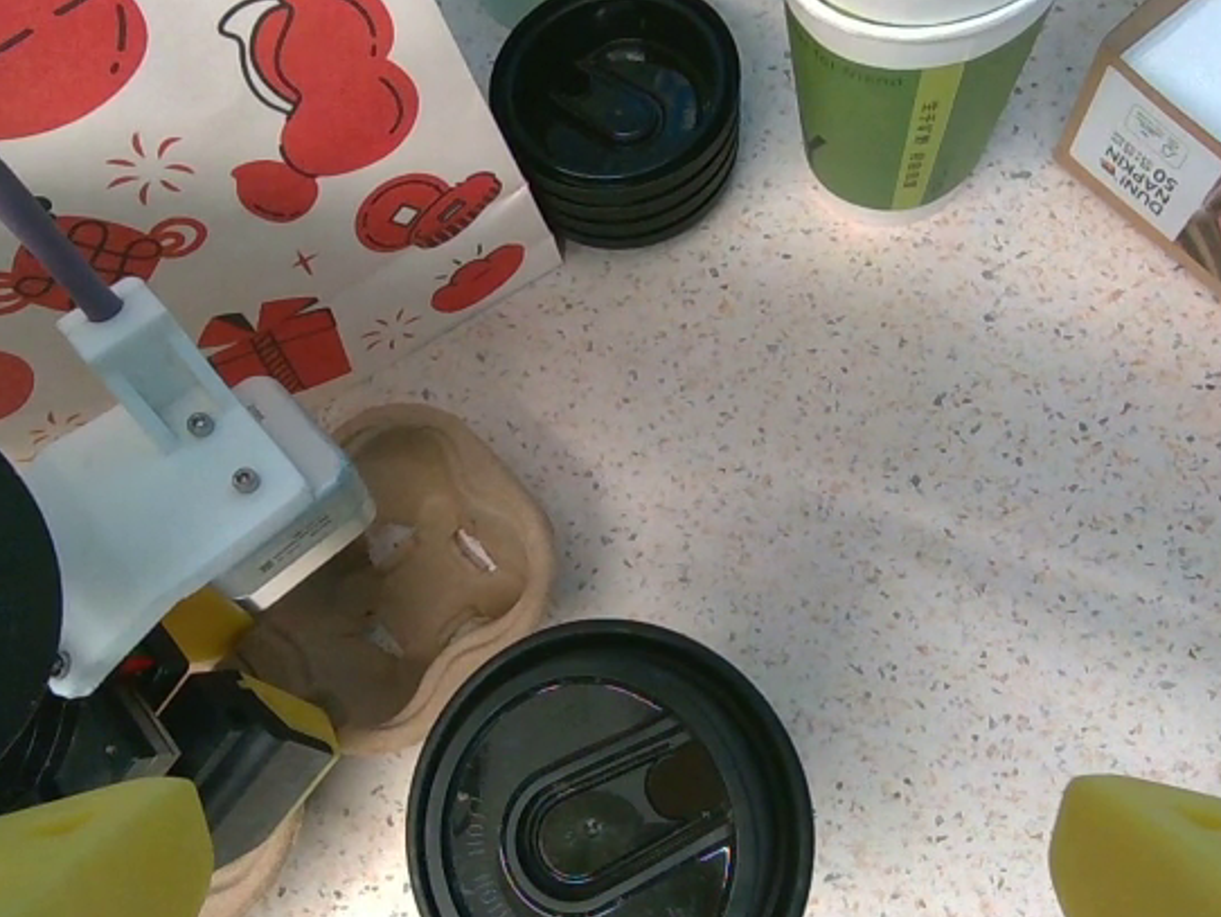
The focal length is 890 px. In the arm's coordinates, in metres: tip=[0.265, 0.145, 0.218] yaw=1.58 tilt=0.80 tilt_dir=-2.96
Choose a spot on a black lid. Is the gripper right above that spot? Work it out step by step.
Black lid: at (613, 832)
Spot straight below the gripper: (706, 807)
Error right in the picture ≈ -0.019 m
Error up in the picture ≈ -0.005 m
Picture right, in the arm's axes = (cos(yaw), sin(yaw)) = (cos(1.58), sin(1.58)) = (-0.009, 1.000)
Picture up, in the arm's axes = (-sin(yaw), cos(yaw)) = (-1.000, -0.009)
Move = error right * picture right + error up * picture up = -0.019 * (-0.009, 1.000) + (-0.005) * (-1.000, -0.009) = (0.005, -0.019) m
Goal = tip + move = (0.265, 0.145) + (0.005, -0.019) = (0.270, 0.126) m
Distance to move = sqrt(0.005^2 + (-0.019)^2) = 0.01965 m
Lined up (within 0.02 m)? 0.01965 < 0.02, so yes
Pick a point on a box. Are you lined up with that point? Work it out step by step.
Box: at (1199, 134)
Spot straight below the gripper: (706, 807)
Error right in the picture ≈ 0.152 m
Error up in the picture ≈ 0.189 m
Picture right, in the arm's axes = (cos(yaw), sin(yaw)) = (cos(1.58), sin(1.58)) = (-0.009, 1.000)
Picture up, in the arm's axes = (-sin(yaw), cos(yaw)) = (-1.000, -0.009)
Move = error right * picture right + error up * picture up = 0.152 * (-0.009, 1.000) + 0.189 * (-1.000, -0.009) = (-0.190, 0.150) m
Goal = tip + move = (0.265, 0.145) + (-0.190, 0.150) = (0.075, 0.295) m
Distance to move = sqrt((-0.190)^2 + 0.150^2) = 0.242 m
Lined up (within 0.02 m)? 0.242 >= 0.02, so no
